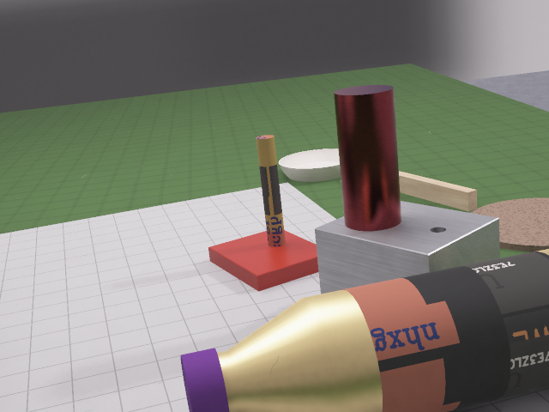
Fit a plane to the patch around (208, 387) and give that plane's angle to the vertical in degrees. 34
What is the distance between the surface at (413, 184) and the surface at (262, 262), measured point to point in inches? 7.1
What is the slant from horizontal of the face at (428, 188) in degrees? 89
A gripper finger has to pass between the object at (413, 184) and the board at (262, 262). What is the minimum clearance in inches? 5.1
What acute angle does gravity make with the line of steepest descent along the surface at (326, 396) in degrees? 3
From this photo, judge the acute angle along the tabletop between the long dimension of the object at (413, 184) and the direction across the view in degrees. 59
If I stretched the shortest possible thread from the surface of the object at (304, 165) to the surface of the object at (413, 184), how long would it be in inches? 1.0
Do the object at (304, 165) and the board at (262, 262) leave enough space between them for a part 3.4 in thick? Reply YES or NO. YES.
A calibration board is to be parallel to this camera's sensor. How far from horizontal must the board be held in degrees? 73
